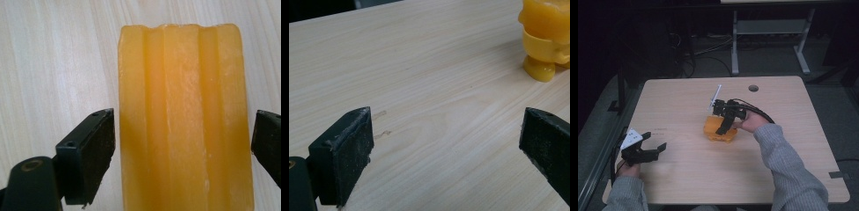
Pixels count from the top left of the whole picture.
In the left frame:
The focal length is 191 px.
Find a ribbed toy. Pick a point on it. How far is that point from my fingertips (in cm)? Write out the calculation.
Where the fingertips would meet: pixel (179, 120), depth ≈ 11.2 cm
Ribbed toy: pixel (183, 119), depth ≈ 10.2 cm
Ahead = object depth - fingertip depth = 10.2 - 11.2 = -1.0 cm
Right of the fingertips ≈ 0.1 cm
Down from the fingertips ≈ -0.1 cm
Straight-line distance = √(ahead² + right² + down²) = √((-1.0)² + 0.1² + (-0.1)²) = 1.0 cm
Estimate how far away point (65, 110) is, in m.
0.181
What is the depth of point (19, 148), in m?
0.178
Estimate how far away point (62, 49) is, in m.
0.184
